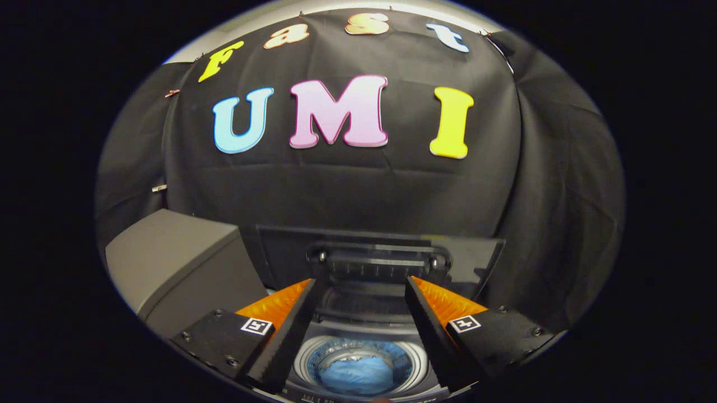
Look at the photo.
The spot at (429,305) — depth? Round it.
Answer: 10 cm
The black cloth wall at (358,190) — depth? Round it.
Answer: 67 cm
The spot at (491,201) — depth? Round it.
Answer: 66 cm
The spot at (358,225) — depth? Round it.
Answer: 73 cm
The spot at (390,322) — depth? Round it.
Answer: 28 cm
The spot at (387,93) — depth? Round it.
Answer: 52 cm
